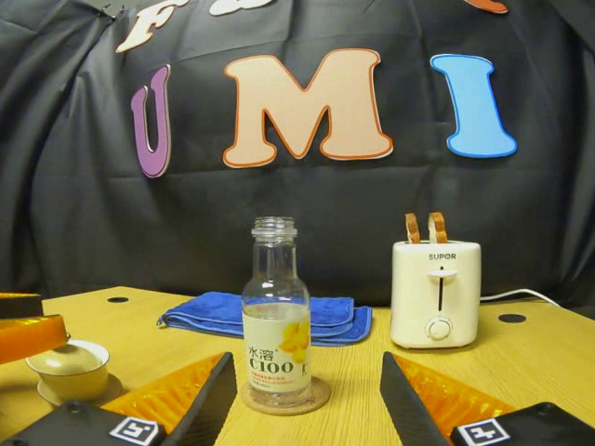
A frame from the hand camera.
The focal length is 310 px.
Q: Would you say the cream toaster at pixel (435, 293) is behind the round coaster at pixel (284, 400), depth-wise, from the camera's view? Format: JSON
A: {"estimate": true}
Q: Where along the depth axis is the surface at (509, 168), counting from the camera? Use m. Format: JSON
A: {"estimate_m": 0.495}
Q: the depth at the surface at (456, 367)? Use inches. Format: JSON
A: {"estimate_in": 10.9}
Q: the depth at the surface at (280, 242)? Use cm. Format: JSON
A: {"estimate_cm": 24.4}
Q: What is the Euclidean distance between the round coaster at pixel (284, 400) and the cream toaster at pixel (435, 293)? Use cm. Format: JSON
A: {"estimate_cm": 23.3}
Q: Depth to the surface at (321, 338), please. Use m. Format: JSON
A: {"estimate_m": 0.399}
